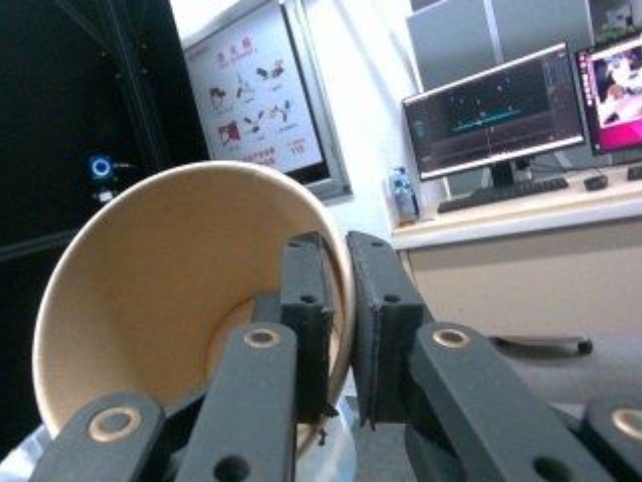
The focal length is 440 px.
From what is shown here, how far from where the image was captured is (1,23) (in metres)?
1.269

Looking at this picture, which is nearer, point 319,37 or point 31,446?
point 31,446

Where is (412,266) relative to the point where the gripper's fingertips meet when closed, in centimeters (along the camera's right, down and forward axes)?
(31.5, 8.1, 143.4)

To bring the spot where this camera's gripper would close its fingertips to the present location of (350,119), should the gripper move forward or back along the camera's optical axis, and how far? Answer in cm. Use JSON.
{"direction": "forward", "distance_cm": 139.6}

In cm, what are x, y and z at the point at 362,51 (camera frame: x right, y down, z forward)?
(14.7, -68.4, 158.1)

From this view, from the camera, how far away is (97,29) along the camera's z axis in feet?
4.843

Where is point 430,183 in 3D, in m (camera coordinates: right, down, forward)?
(0.475, -0.250, 1.936)

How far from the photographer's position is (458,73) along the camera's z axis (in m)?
1.957

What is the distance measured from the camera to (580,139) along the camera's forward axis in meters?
1.532

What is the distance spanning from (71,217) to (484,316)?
1399 millimetres

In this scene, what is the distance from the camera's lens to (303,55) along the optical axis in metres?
1.497

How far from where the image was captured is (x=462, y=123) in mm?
1713

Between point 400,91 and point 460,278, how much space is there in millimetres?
828

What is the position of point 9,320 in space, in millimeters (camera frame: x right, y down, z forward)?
(-901, 229, 1201)

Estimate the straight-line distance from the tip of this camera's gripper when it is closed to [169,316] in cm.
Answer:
9.6

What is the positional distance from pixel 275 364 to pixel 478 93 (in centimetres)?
178.8

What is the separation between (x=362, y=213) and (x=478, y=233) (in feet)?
1.310

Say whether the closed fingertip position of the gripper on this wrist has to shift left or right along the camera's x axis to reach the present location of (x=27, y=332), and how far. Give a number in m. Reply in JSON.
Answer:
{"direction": "left", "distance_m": 0.875}

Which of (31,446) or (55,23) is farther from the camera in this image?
(55,23)

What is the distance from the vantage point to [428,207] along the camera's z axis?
1.757 metres

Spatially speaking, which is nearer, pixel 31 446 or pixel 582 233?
pixel 31 446

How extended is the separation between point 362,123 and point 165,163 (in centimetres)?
73.7

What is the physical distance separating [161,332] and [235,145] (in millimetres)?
1643

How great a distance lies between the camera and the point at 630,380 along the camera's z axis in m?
1.559

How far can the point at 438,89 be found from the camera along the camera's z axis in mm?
1725

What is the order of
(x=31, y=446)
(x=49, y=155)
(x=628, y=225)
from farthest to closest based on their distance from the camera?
1. (x=49, y=155)
2. (x=628, y=225)
3. (x=31, y=446)

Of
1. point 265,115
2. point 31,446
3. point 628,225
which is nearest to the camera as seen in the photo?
point 31,446
